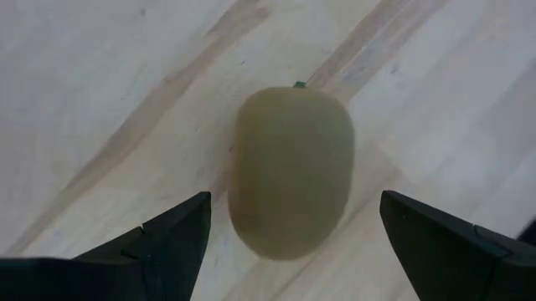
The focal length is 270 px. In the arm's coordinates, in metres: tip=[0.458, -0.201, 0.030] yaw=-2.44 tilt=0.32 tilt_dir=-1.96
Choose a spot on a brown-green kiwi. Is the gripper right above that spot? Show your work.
Brown-green kiwi: pixel (291, 170)
Where the gripper would land: (295, 200)
Gap right in the picture: about -0.007 m
Gap up in the picture: about 0.018 m
Picture right, in the arm's axes = (cos(yaw), sin(yaw)) = (cos(-2.44), sin(-2.44)) = (-0.764, -0.645)
Picture up, in the arm's axes = (-sin(yaw), cos(yaw)) = (0.645, -0.764)
Move = gap right * picture right + gap up * picture up = -0.007 * (-0.764, -0.645) + 0.018 * (0.645, -0.764) = (0.017, -0.009) m
New position = tip + move = (0.458, -0.201) + (0.017, -0.009) = (0.475, -0.210) m
Distance to move = sqrt(0.017^2 + (-0.009)^2) = 0.019 m
Lined up (within 0.02 m)? 0.019 < 0.02, so yes
